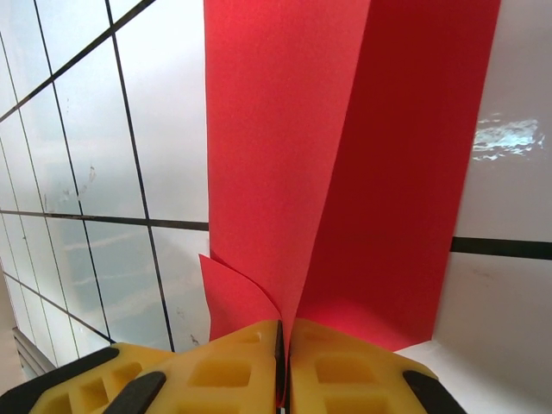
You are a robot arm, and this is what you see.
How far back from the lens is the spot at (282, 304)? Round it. Roughly 13 centimeters from the viewpoint.
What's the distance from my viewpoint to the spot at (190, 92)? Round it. The camera is 14 centimeters from the spot at (190, 92).
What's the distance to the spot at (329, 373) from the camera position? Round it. I'd estimate 7 centimeters.
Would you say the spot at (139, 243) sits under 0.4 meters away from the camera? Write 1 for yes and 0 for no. 1
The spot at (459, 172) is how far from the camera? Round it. The camera is 8 centimeters from the spot at (459, 172).
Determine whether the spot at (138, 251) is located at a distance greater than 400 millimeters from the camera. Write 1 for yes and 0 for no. 0
